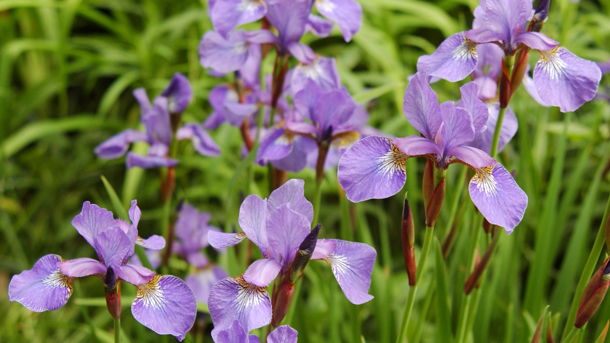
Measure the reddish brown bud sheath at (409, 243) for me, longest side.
Estimated 41 millimeters.
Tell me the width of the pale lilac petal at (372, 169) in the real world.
Roughly 28 millimeters.
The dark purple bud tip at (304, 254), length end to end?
I'd say 28 millimeters.
